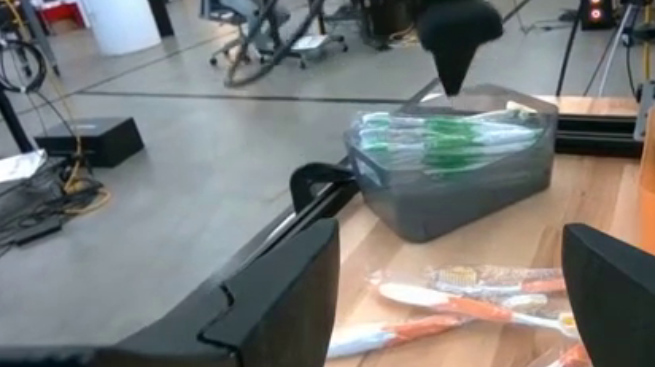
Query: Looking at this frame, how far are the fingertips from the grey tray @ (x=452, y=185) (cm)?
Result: 37.6
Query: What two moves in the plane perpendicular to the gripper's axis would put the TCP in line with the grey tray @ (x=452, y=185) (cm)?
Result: right: 3.3; down: 13.8
